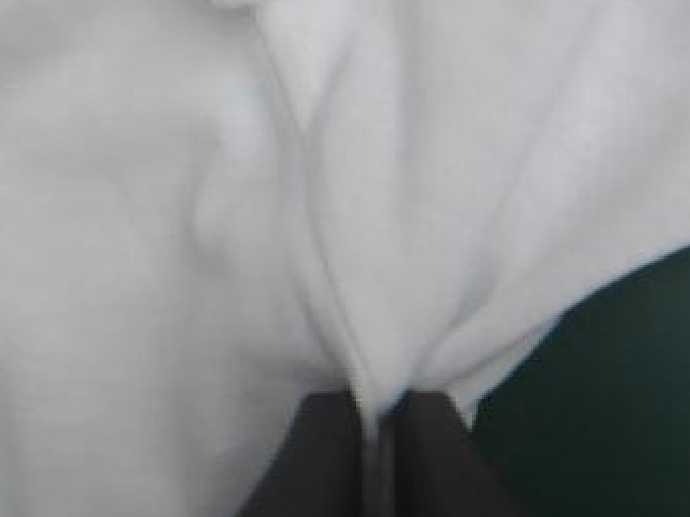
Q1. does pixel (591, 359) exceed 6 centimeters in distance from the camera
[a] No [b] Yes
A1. b

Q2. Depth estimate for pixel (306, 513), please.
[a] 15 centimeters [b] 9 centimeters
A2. b

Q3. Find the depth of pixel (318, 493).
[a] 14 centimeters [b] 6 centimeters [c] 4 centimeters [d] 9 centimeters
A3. d

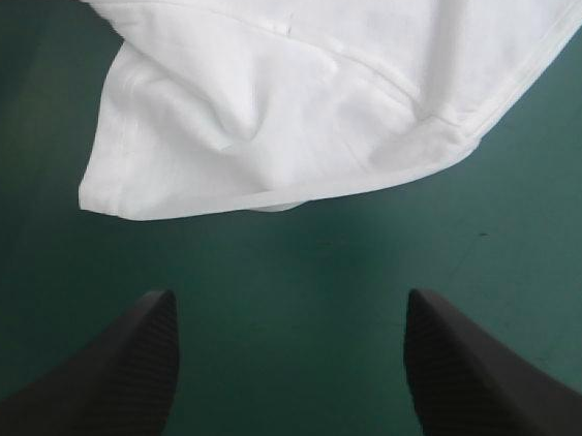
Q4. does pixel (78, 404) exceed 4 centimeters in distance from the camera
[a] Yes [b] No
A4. a

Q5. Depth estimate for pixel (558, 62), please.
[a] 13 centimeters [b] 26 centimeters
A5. b

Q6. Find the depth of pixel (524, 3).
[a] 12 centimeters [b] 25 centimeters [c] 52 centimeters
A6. b

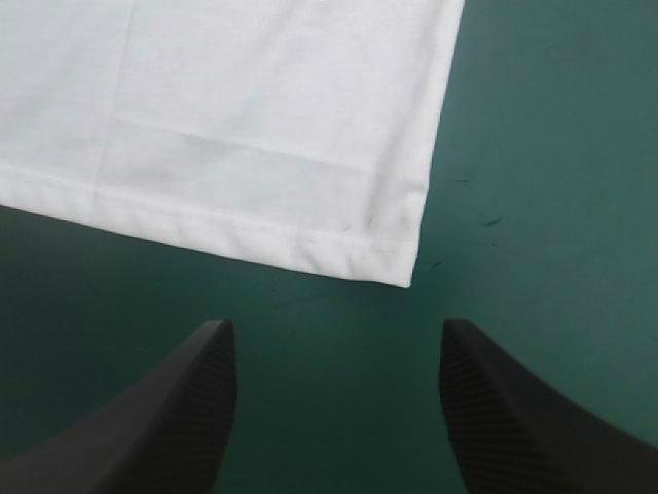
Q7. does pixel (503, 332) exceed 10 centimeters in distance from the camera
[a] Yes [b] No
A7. a

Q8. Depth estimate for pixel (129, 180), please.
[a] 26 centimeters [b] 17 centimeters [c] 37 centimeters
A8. a

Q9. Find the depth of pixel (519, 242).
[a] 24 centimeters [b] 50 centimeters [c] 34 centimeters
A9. a

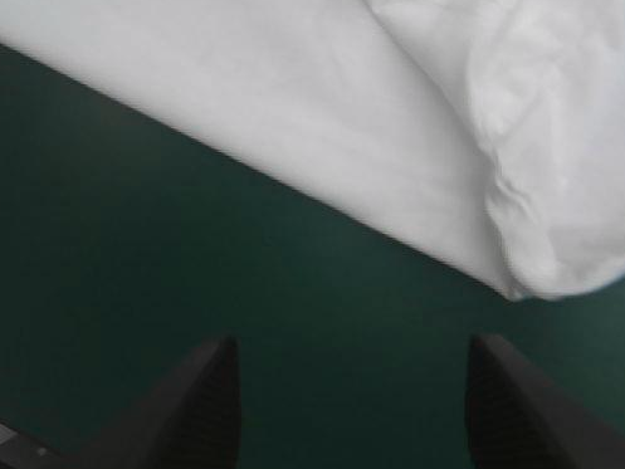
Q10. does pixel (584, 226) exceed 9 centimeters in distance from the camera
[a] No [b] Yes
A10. b

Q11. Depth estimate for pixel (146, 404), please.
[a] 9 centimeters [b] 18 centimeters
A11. a

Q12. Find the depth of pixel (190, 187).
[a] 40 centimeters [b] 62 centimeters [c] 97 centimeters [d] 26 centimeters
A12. d

